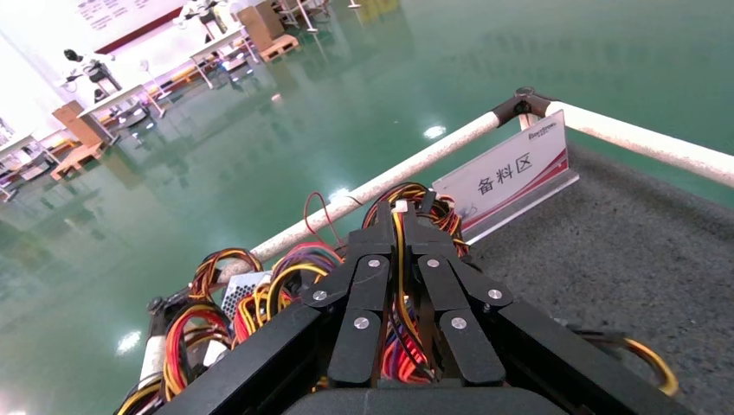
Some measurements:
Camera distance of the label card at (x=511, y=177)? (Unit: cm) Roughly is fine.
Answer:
50 centimetres
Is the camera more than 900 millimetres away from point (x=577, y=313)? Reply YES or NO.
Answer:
NO
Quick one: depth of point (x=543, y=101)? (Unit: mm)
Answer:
558 millimetres
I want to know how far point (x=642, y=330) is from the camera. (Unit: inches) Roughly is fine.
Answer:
14 inches
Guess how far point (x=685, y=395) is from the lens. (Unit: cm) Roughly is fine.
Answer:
30 centimetres
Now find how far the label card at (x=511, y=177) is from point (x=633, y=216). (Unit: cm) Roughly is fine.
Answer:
15 centimetres
